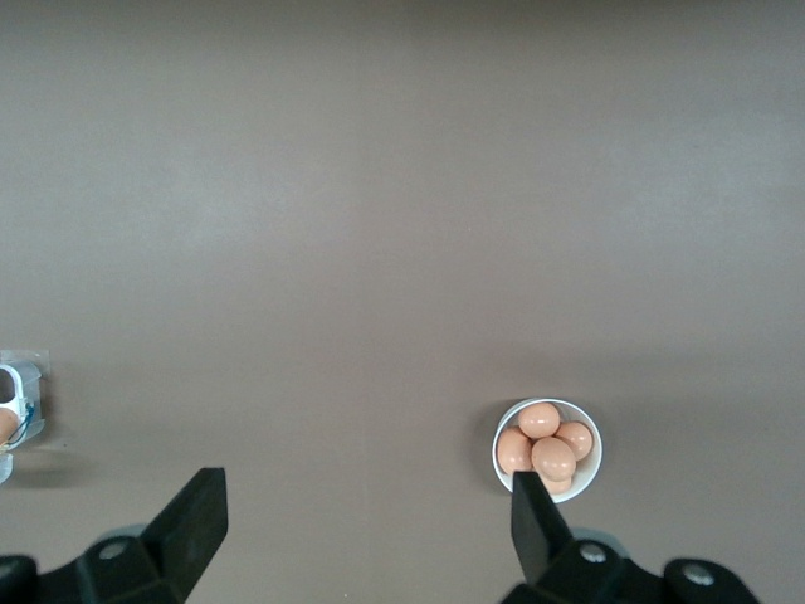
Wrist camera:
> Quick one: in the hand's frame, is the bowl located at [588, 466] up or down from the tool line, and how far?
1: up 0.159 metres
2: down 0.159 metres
2
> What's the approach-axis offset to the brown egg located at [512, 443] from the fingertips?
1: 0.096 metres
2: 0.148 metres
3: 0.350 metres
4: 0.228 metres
3
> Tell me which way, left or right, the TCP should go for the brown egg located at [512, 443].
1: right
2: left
1
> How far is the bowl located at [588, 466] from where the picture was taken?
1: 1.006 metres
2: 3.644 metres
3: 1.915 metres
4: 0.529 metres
4
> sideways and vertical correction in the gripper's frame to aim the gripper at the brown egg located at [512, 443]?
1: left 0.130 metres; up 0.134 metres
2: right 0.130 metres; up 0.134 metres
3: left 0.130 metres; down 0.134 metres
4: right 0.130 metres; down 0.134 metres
4
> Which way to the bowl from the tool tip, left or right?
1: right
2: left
1
